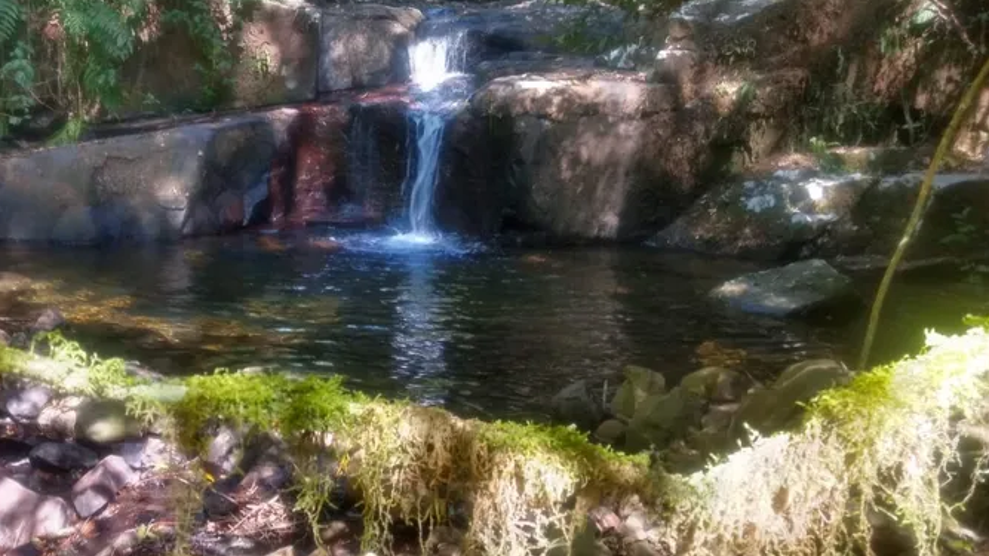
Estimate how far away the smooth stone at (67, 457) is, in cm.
459.8
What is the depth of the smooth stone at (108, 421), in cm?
480.9
